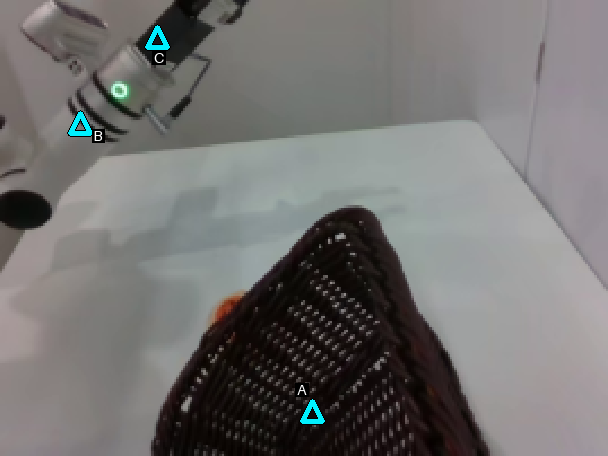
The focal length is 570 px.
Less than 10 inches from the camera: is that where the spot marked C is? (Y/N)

N

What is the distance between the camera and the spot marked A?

16.4 inches

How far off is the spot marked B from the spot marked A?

12.5 inches

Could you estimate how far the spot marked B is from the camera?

20.1 inches

